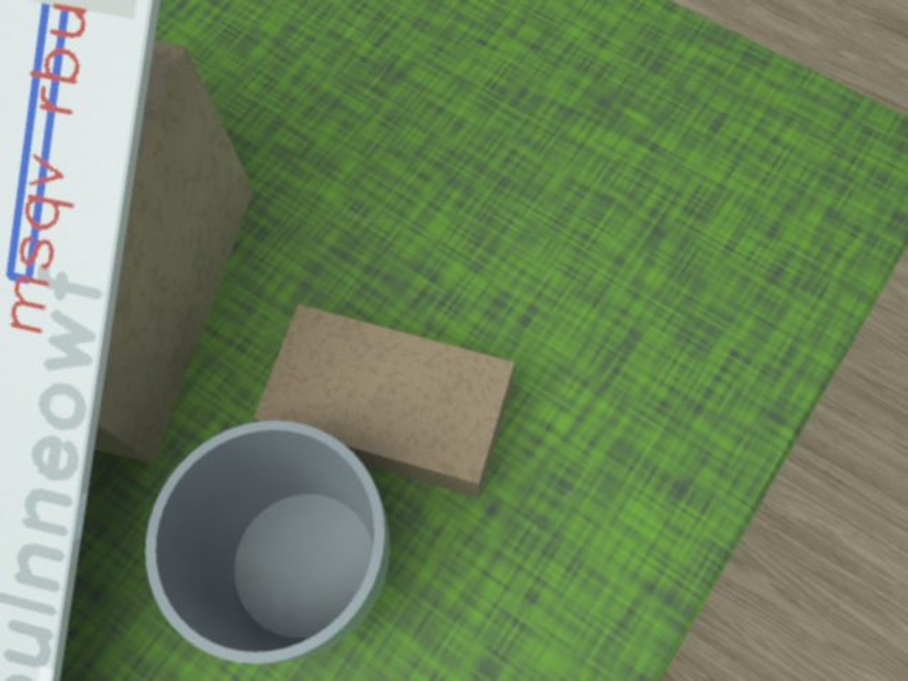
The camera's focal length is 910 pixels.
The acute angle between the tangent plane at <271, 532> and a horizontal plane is 0 degrees.
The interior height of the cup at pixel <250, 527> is 4.6 centimetres.
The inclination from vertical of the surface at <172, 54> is 89 degrees.
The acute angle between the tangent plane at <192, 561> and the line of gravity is 6 degrees.
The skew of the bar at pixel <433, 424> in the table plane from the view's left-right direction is 17 degrees.
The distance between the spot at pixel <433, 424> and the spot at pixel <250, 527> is 5.9 centimetres.
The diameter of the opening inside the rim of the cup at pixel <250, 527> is 4.9 centimetres.
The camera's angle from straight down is 21 degrees.
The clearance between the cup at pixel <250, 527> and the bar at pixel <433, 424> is 0.6 centimetres.
